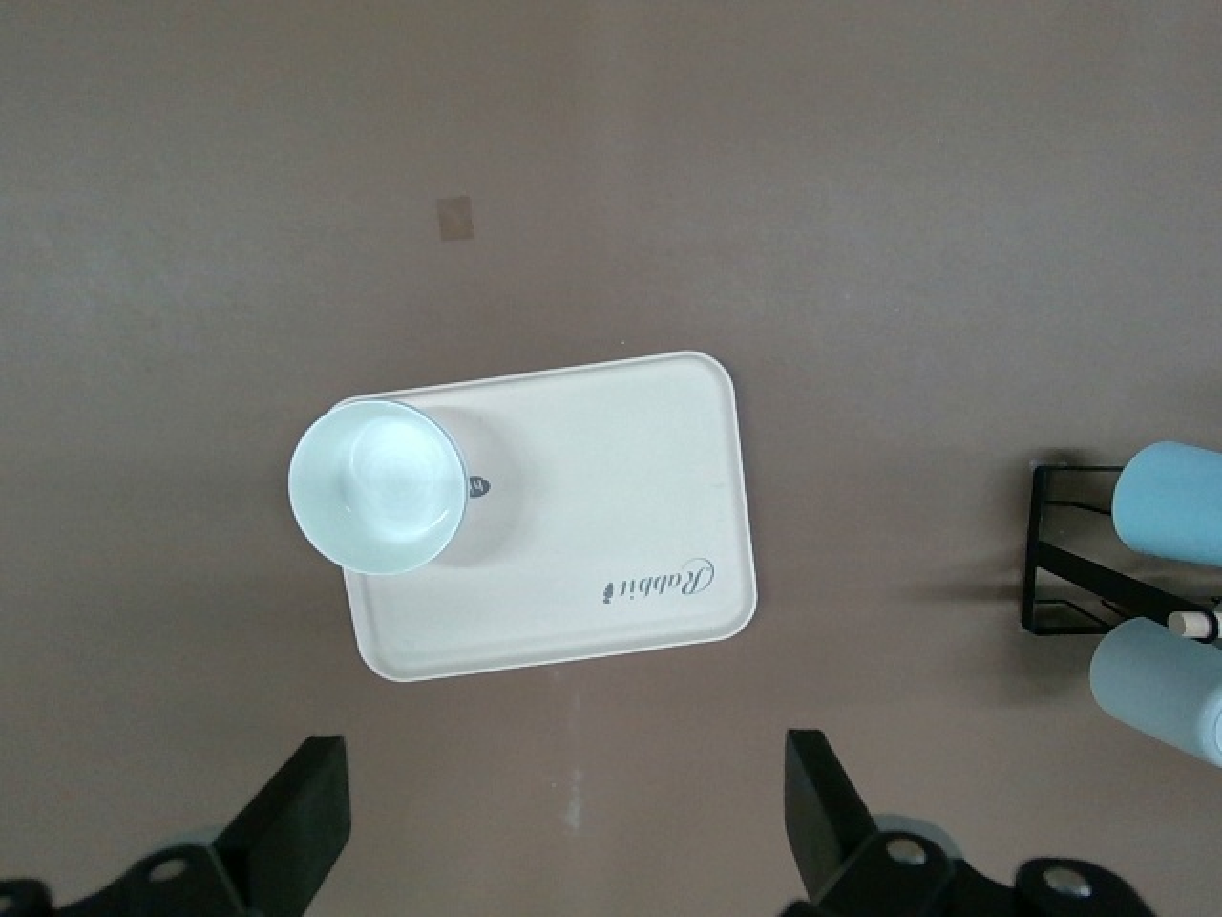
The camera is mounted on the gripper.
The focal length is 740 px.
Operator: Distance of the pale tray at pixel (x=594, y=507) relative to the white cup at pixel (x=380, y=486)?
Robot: Roughly 15.7 cm in a straight line.
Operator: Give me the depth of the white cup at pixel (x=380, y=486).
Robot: The camera is 53.8 cm from the white cup at pixel (x=380, y=486).
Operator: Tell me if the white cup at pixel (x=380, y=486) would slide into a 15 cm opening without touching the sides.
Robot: Yes
